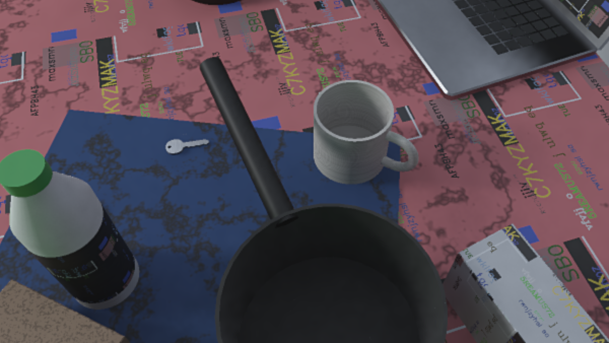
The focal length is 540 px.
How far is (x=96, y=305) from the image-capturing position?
0.49 meters

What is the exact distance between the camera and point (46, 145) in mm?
608

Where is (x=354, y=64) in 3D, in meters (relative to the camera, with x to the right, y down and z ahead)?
(0.064, -0.135, 0.673)

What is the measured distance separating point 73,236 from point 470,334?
33.9cm

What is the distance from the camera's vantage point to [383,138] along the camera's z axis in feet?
1.72

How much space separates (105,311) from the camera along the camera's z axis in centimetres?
50.0

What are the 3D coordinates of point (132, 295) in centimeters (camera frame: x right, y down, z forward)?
(-15.5, 11.3, 50.7)

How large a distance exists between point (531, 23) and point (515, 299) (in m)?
0.43

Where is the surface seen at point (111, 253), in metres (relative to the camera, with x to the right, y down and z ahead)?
(-0.156, 0.066, 0.452)

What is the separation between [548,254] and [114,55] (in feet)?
1.82

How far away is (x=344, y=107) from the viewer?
22.95 inches

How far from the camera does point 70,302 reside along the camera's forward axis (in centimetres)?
50.5

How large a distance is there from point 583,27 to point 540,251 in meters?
0.34

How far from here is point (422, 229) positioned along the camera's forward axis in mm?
541

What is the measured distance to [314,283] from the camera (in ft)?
1.66

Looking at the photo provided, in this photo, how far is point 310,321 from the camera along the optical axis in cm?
48.6
